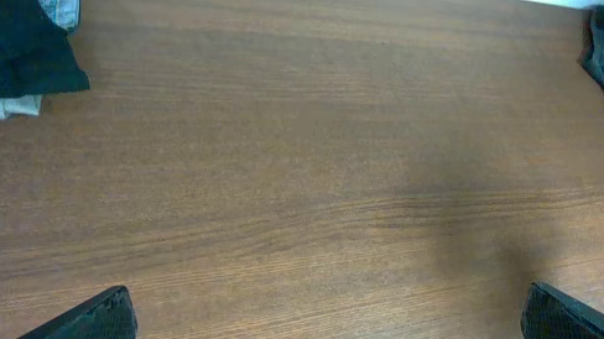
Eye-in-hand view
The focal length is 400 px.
What lateral and vertical jog brings the TCP onto the line toward the black garment at (4,57) in meters?
0.261 m to the left, then 0.009 m up
Looking down the gripper's axis, how far ahead of the tips is the black garment at (4,57) in meters?
About 0.251 m
